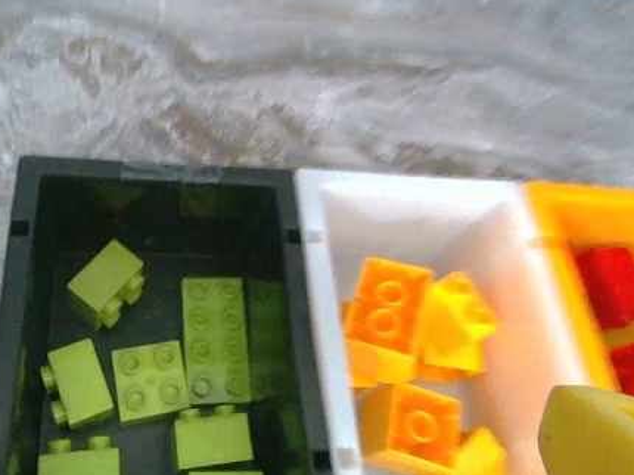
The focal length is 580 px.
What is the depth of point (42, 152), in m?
0.331
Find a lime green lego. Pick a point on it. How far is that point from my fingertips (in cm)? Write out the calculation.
Where the fingertips would meet: pixel (251, 419), depth ≈ 9.3 cm
Lime green lego: pixel (109, 282), depth ≈ 26.9 cm
Forward = object depth − fingertip depth = 26.9 − 9.3 = 17.6 cm
Right of the fingertips ≈ -6.3 cm
Down from the fingertips ≈ 0.3 cm
Straight-line distance = √(forward² + right² + down²) = √(17.6² + (-6.3)² + 0.3²) = 18.7 cm
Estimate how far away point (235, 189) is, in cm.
25.9
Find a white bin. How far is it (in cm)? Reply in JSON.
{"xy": [444, 226], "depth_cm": 29.9}
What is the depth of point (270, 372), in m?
0.251
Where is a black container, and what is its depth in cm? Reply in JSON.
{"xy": [192, 222], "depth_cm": 28.3}
